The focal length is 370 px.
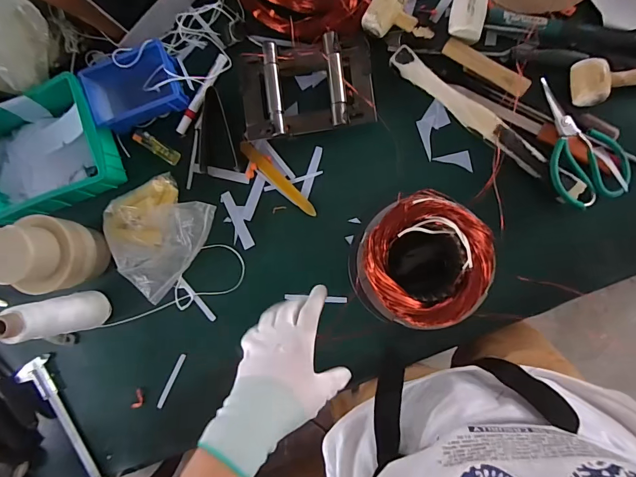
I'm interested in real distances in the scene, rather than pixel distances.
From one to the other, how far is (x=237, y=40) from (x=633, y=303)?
1.46 meters

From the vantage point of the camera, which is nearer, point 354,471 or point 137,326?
point 354,471

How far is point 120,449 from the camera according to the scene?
62.6cm

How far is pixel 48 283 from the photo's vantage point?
53.6 cm

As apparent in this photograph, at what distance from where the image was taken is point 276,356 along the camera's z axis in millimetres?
374

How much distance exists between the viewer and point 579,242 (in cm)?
54.2

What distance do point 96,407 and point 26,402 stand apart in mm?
126

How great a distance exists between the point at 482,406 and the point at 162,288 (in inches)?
17.41

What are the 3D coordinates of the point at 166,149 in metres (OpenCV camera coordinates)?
(-0.251, -0.147, 0.620)

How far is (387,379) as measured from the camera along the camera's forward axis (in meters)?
0.44

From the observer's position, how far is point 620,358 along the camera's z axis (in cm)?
119.1

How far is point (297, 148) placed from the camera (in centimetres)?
59.7

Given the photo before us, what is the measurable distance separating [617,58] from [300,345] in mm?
608

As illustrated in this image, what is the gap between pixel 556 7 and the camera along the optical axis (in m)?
0.55

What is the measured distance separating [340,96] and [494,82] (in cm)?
22.1

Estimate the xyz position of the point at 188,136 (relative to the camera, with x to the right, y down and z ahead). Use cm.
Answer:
(-21.3, -16.8, 61.5)

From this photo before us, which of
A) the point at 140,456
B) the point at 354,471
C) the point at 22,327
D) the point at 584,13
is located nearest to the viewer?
the point at 354,471

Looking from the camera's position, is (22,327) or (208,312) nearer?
(22,327)

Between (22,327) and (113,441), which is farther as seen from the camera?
(113,441)

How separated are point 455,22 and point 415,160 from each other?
0.20 meters

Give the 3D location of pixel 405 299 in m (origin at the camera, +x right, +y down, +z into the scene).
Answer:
(0.095, 0.066, 0.408)

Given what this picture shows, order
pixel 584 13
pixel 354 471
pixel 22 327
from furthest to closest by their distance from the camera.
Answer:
pixel 584 13 → pixel 22 327 → pixel 354 471

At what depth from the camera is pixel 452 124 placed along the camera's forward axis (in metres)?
0.57
